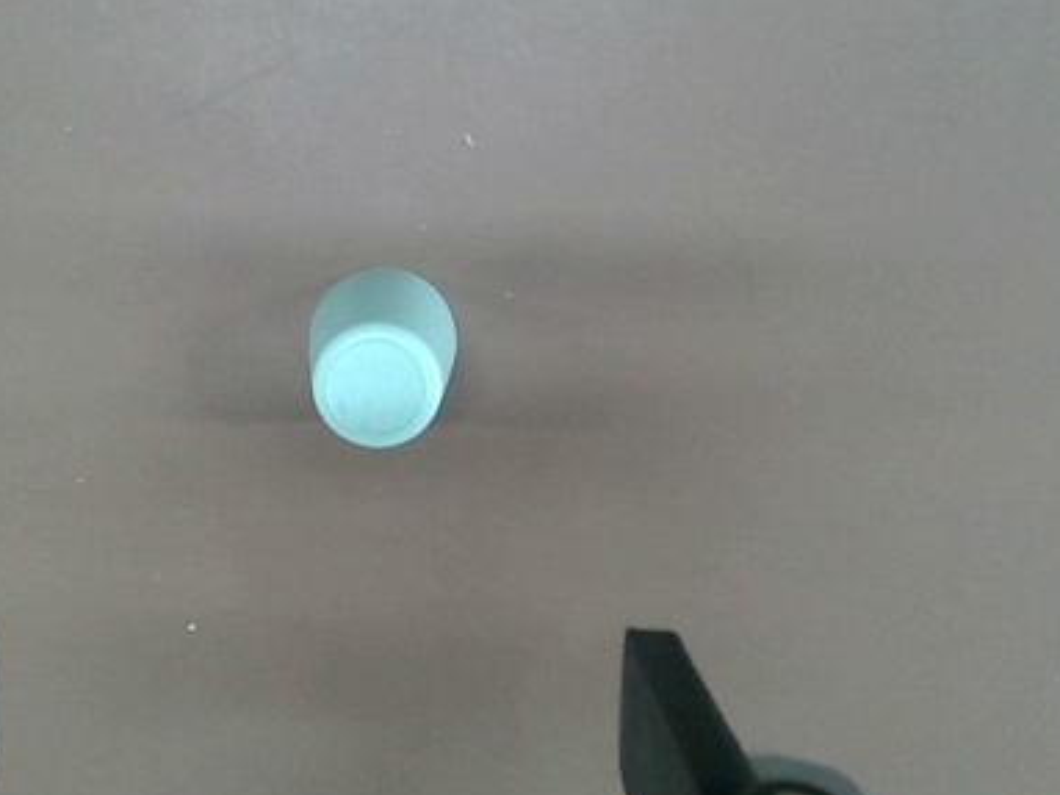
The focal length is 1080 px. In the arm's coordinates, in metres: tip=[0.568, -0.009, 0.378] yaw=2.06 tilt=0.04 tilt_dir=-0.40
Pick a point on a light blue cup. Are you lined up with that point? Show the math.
Light blue cup: at (386, 328)
Where the gripper would land: (382, 286)
Error right in the picture ≈ 0.003 m
Error up in the picture ≈ -0.009 m
Picture right, in the arm's axes = (cos(yaw), sin(yaw)) = (cos(2.06), sin(2.06)) = (-0.470, 0.883)
Picture up, in the arm's axes = (-sin(yaw), cos(yaw)) = (-0.883, -0.470)
Move = error right × picture right + error up × picture up = 0.003 × (-0.470, 0.883) + (-0.009) × (-0.883, -0.470) = (0.007, 0.007) m
Target = tip + move = (0.568, -0.009) + (0.007, 0.007) = (0.575, -0.002) m
Distance to move = √(0.007² + 0.007²) = 0.010 m
Lined up (within 0.02 m)? 0.010 < 0.02, so yes
